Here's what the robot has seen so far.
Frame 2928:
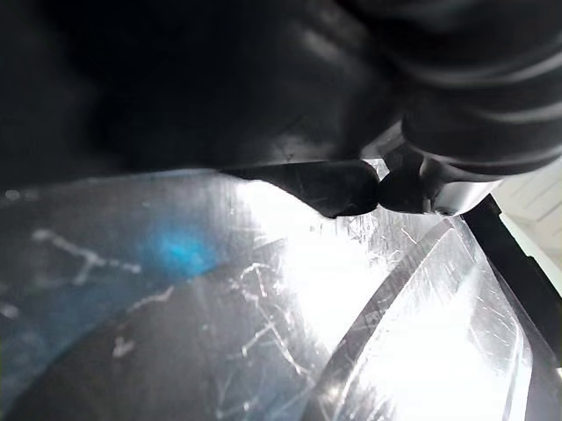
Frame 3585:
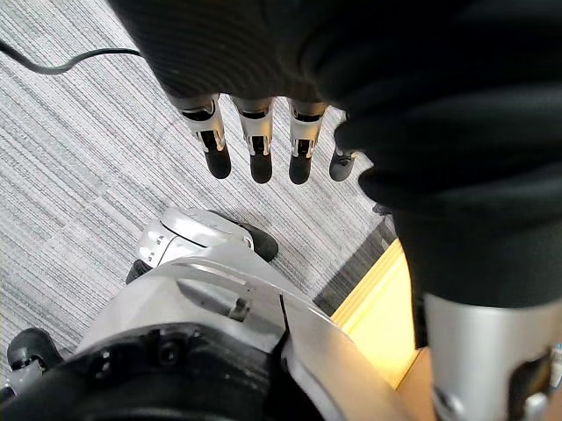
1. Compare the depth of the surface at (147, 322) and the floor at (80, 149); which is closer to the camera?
The surface at (147, 322)
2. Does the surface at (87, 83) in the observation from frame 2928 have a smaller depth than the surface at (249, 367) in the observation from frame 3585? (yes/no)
Yes
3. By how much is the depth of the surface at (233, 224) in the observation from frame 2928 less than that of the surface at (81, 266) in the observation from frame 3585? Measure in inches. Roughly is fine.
17 in
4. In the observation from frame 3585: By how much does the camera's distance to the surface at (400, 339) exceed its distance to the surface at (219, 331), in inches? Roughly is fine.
15 in
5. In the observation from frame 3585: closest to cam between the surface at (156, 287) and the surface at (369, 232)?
The surface at (156, 287)
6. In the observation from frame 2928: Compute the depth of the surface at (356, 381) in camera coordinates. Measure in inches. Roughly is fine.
3 in
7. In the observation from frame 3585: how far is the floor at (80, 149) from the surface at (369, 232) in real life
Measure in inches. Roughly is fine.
26 in
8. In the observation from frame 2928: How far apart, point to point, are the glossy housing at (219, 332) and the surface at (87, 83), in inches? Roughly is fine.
2 in
